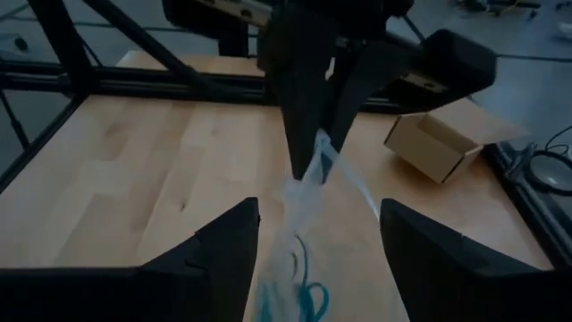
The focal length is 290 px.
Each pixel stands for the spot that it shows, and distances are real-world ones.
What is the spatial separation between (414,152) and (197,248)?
408mm

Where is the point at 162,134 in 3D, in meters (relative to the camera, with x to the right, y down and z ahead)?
(-0.211, -0.047, 0.483)

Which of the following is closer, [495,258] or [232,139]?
[495,258]

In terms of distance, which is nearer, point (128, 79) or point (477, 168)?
point (477, 168)

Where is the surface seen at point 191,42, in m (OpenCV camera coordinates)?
(-0.779, -0.963, 2.317)

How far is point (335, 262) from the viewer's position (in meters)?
0.349

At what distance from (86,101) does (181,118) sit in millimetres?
187

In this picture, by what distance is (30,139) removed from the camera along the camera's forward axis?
0.458m

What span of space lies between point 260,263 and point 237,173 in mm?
146

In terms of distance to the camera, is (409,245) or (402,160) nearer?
(409,245)

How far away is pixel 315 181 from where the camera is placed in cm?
14.6

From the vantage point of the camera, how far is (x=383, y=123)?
548 millimetres

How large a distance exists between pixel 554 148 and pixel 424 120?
5.963 ft

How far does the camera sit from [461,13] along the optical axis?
3.335 metres

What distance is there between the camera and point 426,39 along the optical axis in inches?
6.53

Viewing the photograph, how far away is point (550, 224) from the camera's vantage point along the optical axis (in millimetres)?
390

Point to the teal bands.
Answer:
[304, 295]

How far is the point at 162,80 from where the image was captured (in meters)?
0.567
